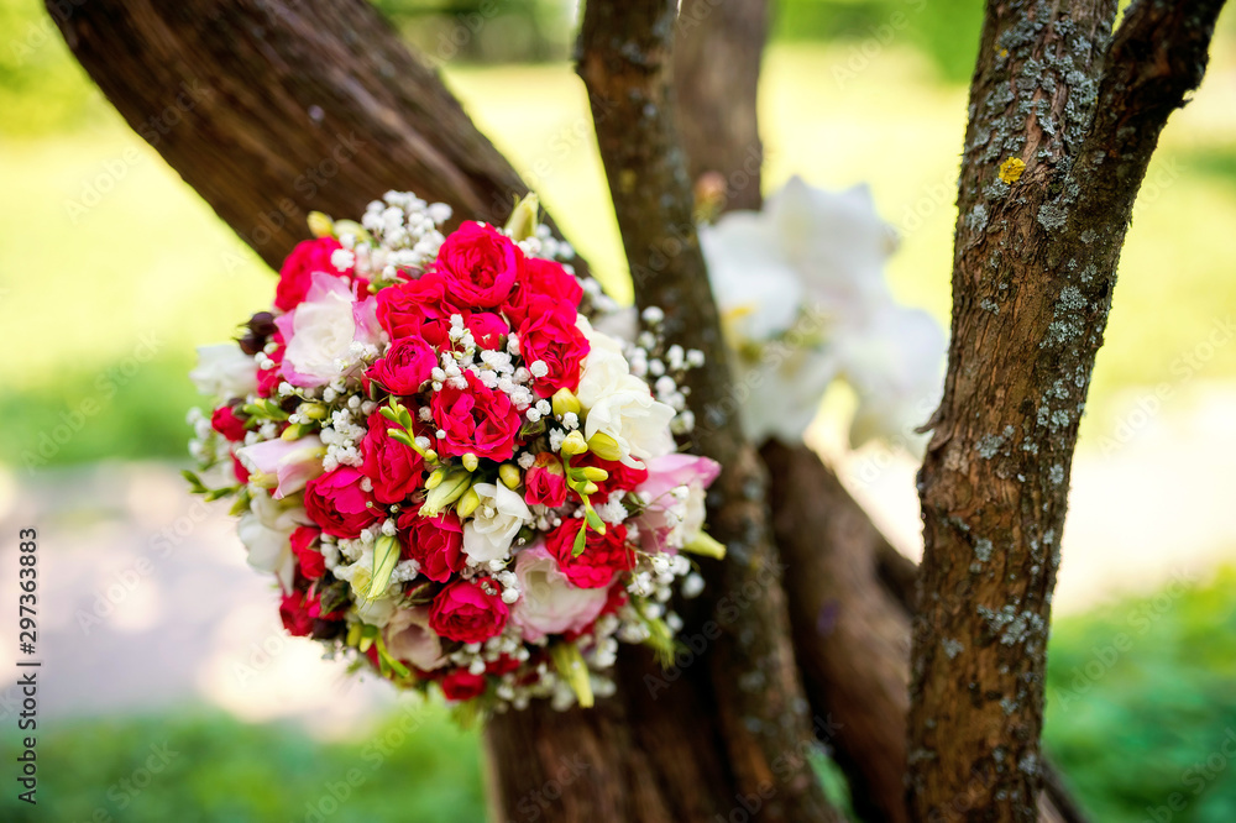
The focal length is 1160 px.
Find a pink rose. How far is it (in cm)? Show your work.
Position in the image: (326, 331)
Endpoints: (292, 383), (354, 288)
Size in the image = sqrt((354 - 292)^2 + (383 - 288)^2) = 113 px
Actual size: about 5.2 cm
Distance = focal length * actual size / size in the image = 1160 * 5.2 / 113 = 53.4 cm
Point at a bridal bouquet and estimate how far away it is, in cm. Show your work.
Position in the image: (457, 459)
Endpoints: (279, 288), (669, 651)
Size in the image = sqrt((669 - 279)^2 + (651 - 288)^2) = 533 px
Actual size: about 24.1 cm
Distance = focal length * actual size / size in the image = 1160 * 24.1 / 533 = 52.5 cm
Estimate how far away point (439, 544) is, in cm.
50.6
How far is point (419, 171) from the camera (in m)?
0.651
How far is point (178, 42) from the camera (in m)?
0.610
